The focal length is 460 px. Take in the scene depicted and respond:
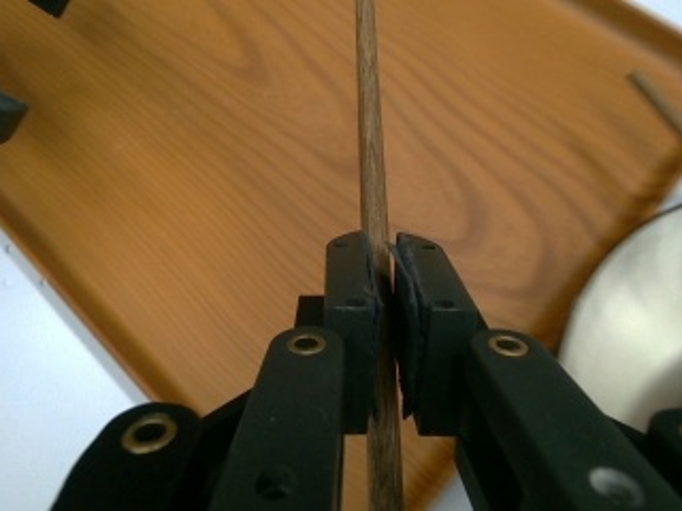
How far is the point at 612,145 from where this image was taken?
0.20 metres

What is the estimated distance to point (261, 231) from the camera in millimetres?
186

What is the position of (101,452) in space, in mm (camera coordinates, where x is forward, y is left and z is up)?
(54, 28, -23)

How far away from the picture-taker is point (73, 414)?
163 mm

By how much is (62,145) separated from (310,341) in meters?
0.18

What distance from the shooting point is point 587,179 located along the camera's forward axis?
19.3 centimetres

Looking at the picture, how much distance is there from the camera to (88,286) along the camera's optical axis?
178mm

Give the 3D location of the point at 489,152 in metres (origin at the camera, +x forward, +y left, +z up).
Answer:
(0.198, -0.063, 0.044)

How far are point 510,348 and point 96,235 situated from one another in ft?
0.56

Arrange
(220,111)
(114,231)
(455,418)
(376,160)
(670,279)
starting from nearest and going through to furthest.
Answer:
(455,418), (376,160), (670,279), (114,231), (220,111)

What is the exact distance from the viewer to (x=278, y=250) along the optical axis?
18.4 centimetres

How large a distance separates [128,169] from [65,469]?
0.12 metres

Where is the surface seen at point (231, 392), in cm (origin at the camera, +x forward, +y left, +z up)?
(16.4, 3.9, -4.9)

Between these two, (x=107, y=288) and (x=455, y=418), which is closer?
(x=455, y=418)

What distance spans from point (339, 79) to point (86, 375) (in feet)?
0.53

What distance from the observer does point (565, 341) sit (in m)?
0.14

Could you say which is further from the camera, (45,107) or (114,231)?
(45,107)

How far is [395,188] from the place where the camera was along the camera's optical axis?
7.58 inches

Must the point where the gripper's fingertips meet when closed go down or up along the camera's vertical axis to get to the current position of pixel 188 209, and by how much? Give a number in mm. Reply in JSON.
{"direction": "up", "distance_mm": 25}

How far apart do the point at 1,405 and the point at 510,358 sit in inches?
7.08

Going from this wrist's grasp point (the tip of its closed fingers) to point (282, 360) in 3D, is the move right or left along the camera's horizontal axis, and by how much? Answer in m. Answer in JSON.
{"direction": "left", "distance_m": 0.017}

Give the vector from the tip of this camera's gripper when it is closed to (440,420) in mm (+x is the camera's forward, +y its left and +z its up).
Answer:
(-33, -8, -22)

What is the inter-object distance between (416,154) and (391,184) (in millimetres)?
19

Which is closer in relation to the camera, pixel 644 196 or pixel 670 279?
pixel 670 279

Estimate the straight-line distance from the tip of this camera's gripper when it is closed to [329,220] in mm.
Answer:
79

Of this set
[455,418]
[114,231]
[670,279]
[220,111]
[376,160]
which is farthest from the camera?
[220,111]

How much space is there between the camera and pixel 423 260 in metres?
0.09
